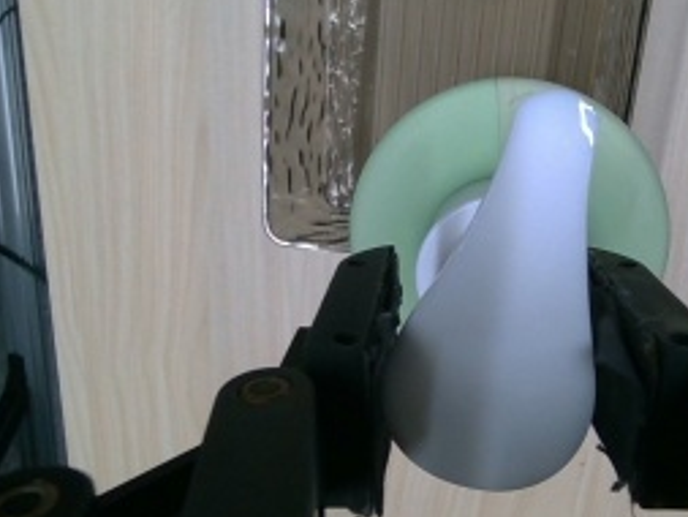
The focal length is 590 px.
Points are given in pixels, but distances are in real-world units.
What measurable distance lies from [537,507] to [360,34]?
12.24 inches

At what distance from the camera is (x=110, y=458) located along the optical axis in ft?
1.518

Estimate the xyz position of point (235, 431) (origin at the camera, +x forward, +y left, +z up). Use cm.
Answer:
(6.6, 1.1, -1.9)

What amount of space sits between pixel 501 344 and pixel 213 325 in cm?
33.6

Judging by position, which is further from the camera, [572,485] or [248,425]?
[572,485]

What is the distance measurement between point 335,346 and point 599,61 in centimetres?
27.0

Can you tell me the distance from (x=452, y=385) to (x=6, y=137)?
1.293 meters

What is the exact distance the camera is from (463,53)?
30.4cm

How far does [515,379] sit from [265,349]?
1.064 ft

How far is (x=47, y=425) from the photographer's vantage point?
1.359m

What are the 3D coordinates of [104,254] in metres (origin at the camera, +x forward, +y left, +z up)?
(0.411, 0.154, 0.002)

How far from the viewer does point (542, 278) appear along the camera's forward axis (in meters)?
0.088

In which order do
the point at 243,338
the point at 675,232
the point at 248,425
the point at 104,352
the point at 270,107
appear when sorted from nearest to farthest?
the point at 248,425 < the point at 270,107 < the point at 675,232 < the point at 243,338 < the point at 104,352

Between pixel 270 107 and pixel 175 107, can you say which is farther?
pixel 175 107

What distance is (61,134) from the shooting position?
15.55 inches

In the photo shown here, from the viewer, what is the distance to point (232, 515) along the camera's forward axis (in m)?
0.054

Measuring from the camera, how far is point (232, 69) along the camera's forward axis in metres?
0.349

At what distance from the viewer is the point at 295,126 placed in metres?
0.293

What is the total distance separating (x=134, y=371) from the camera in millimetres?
433

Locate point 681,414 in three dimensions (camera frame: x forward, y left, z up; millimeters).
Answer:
(71, -44, -21)

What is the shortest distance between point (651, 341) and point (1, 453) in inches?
58.91

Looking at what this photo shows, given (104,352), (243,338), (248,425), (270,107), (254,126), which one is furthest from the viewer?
(104,352)

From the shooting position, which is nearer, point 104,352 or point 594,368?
point 594,368
